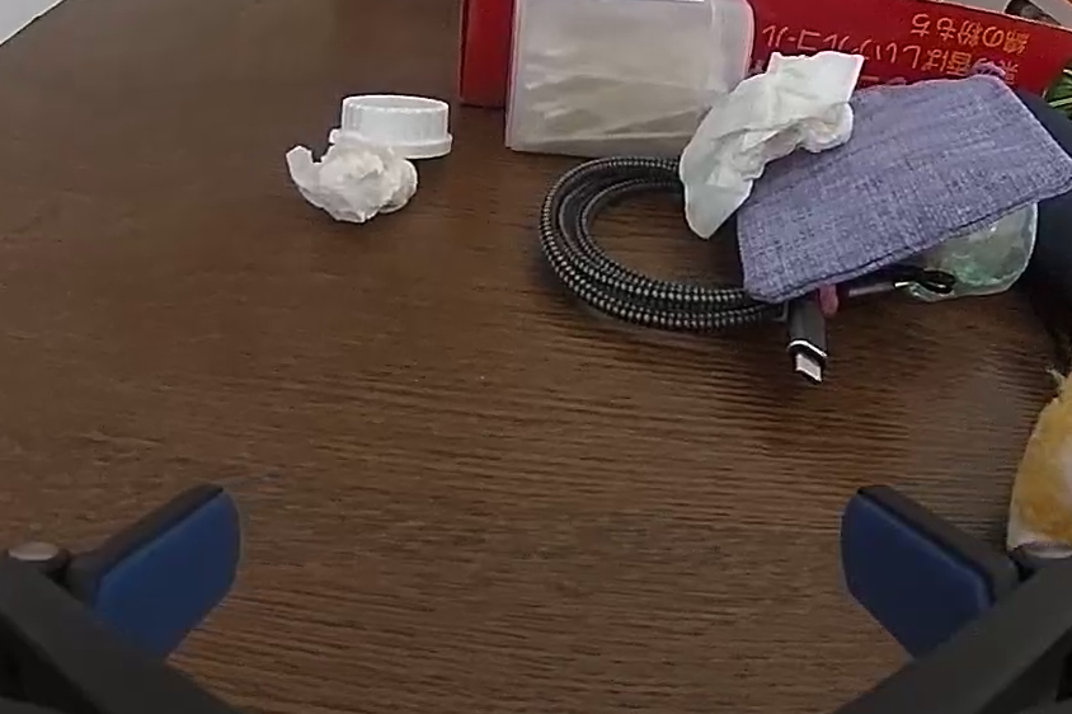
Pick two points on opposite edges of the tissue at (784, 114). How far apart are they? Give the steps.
Physical size: about 7.1 cm
Endpoints: (683, 186), (862, 60)
Apparent size = sqrt((862 - 683)^2 + (186 - 60)^2) = 219 px
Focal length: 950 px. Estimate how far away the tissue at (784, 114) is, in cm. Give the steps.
Distance = focal length * physical size / apparent size = 950 * 7.1 / 219 = 30.8 cm
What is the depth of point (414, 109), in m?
0.326
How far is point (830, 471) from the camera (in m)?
0.232
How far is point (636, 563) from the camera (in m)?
0.202
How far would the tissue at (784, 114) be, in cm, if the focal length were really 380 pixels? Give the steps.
Distance = focal length * physical size / apparent size = 380 * 7.1 / 219 = 12.3 cm
